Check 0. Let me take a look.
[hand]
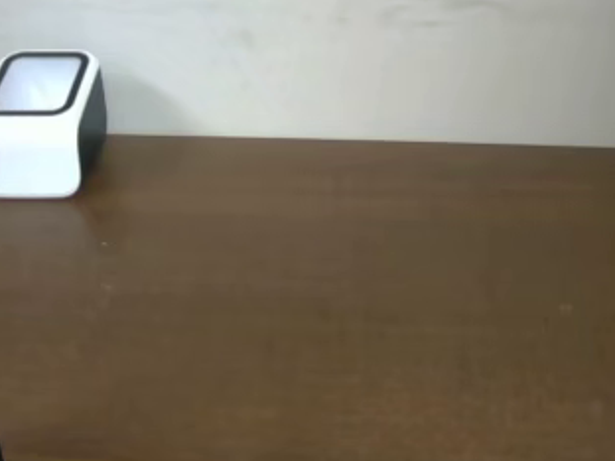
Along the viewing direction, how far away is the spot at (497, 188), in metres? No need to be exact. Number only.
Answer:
0.54
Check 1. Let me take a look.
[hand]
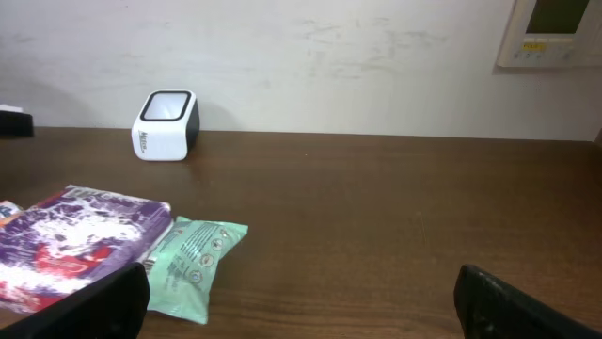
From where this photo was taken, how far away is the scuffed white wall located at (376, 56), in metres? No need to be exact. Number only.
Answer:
0.54
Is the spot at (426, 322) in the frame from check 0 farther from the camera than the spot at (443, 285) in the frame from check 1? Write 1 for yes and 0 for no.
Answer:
1
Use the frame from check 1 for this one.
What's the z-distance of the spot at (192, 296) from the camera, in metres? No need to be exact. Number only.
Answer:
0.25
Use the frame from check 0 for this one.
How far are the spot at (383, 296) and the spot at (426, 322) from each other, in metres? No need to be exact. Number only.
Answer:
0.03
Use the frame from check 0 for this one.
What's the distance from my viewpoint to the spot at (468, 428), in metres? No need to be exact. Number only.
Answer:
0.32
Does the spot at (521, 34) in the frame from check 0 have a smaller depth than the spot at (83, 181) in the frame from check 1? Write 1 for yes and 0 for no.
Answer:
0
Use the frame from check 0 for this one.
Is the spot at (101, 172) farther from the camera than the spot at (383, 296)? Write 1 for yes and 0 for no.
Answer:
1
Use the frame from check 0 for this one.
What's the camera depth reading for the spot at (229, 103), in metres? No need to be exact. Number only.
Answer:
0.61
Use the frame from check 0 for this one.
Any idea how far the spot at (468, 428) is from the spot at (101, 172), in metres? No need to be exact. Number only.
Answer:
0.39
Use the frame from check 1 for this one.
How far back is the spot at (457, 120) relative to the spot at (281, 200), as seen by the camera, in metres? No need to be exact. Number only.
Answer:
0.17
